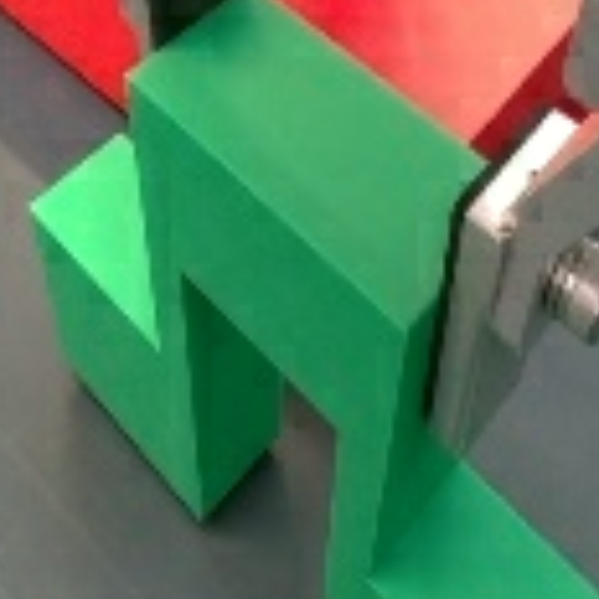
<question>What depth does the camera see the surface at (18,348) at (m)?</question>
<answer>0.244 m</answer>
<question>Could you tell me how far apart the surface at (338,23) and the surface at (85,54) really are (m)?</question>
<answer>0.107 m</answer>
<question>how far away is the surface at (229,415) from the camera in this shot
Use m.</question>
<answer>0.205 m</answer>
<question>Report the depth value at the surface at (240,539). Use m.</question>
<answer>0.212 m</answer>
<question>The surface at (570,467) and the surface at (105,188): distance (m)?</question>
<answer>0.140 m</answer>
